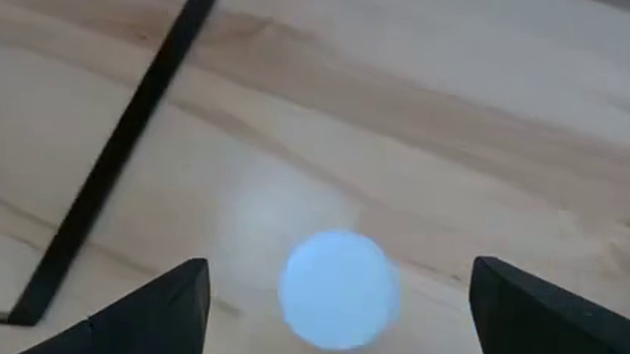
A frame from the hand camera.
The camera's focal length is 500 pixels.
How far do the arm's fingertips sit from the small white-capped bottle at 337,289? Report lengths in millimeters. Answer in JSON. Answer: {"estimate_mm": 3}
